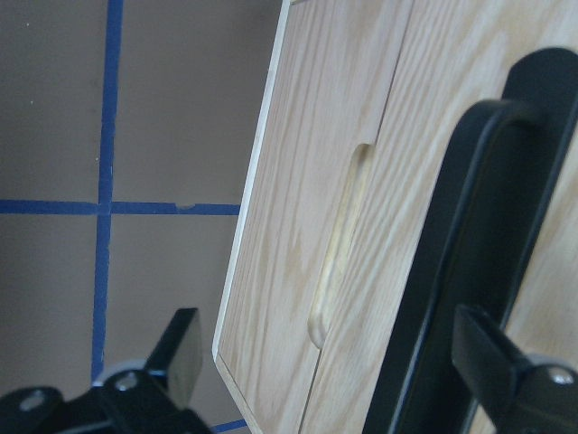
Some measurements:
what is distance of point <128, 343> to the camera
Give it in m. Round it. Close to 0.36 metres.
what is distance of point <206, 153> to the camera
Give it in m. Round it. Close to 0.34 metres.
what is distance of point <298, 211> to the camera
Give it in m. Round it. Close to 0.28 metres.
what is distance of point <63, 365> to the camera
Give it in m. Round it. Close to 0.34 metres.
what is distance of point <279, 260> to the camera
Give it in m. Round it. Close to 0.30 metres.
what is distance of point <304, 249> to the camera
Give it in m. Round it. Close to 0.27 metres.
